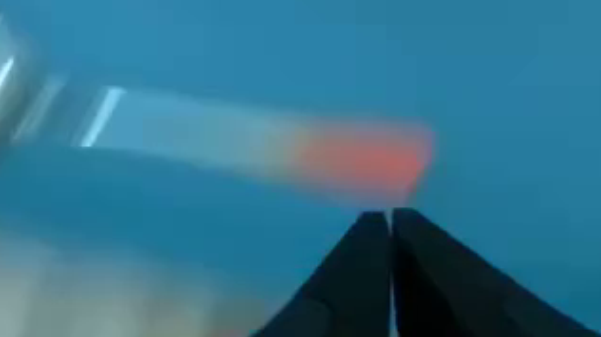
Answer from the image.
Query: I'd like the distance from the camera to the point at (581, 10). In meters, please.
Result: 0.196
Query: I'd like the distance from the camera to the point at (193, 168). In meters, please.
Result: 0.188
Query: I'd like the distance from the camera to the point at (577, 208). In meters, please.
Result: 0.190
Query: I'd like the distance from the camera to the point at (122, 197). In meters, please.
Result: 0.187
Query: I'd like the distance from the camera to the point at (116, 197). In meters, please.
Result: 0.187
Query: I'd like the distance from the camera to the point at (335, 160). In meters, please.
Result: 0.190
